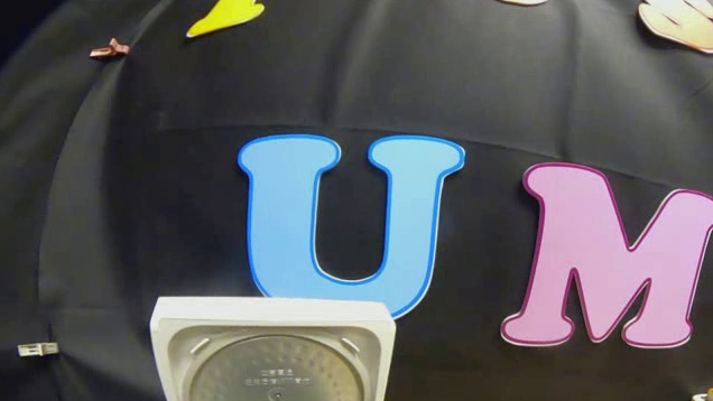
[INFO] distance from camera to the point at (176, 158) (millimetres): 599
[INFO] less depth (the point at (280, 56) vs the point at (339, 325)): point at (339, 325)
[INFO] range to the point at (611, 227) (millimetres): 432
[INFO] camera range to the point at (454, 187) (millimetres): 499
[INFO] 3D dist the point at (611, 227) to the point at (280, 56) (millimetres): 624
[INFO] distance between the point at (176, 158) and the point at (454, 187) (millimetres): 486
